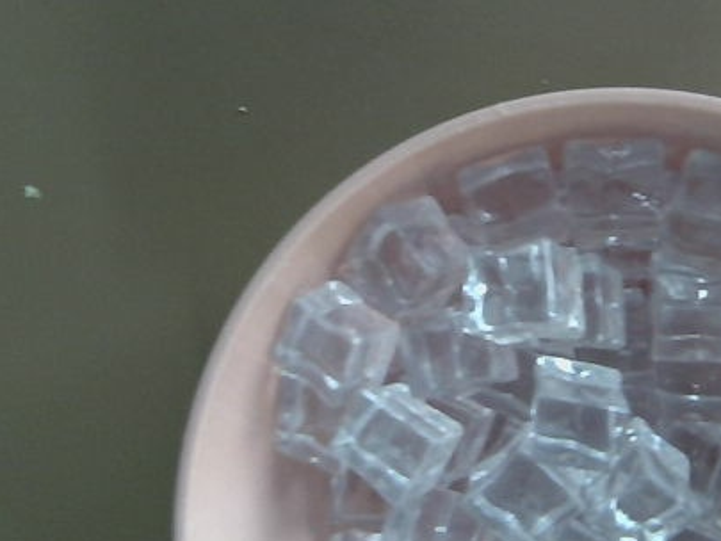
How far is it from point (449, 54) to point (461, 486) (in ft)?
0.471

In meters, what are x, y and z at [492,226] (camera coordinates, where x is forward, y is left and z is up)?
(0.204, -0.033, 0.011)

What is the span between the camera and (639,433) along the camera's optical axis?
0.211 metres

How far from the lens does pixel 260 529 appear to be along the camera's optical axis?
0.228 m

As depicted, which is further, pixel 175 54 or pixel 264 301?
pixel 175 54

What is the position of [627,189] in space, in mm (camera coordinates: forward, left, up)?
(195, -65, 20)

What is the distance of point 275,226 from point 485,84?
88 millimetres

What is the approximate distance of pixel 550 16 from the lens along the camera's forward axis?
0.271 meters

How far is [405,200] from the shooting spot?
0.674ft

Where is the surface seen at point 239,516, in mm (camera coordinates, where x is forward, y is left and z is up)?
(218, 30, -62)

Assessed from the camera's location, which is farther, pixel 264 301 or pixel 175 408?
pixel 175 408

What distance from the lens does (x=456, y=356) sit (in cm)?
21.2

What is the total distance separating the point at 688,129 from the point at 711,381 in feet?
0.227

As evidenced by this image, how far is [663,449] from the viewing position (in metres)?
0.210

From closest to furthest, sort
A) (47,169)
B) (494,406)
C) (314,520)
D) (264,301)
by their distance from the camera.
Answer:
(264,301) < (494,406) < (314,520) < (47,169)

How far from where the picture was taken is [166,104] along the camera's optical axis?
11.73 inches

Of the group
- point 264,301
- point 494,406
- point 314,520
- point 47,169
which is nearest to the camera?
point 264,301

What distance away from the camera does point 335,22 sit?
28.5 cm

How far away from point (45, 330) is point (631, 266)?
211 mm

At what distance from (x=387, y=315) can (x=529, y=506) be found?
0.203 feet

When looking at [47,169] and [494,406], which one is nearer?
[494,406]

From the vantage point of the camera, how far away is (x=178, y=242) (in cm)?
29.9

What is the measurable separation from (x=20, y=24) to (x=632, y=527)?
268mm
